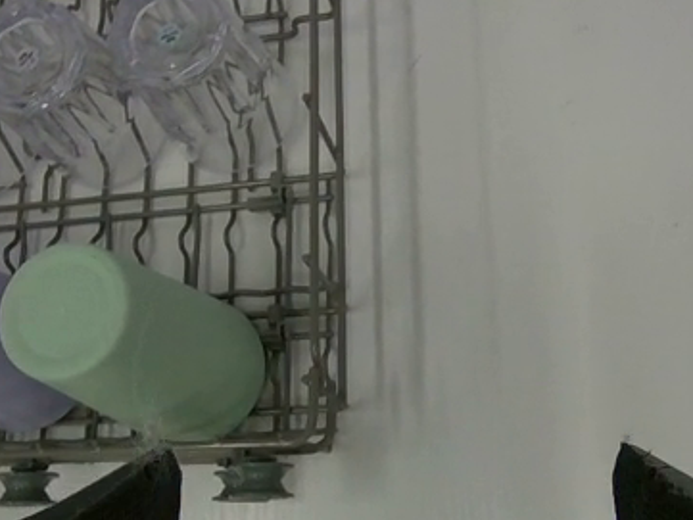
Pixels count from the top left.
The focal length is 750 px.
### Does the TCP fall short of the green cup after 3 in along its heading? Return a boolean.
true

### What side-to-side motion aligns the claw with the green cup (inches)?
left 4.2 in

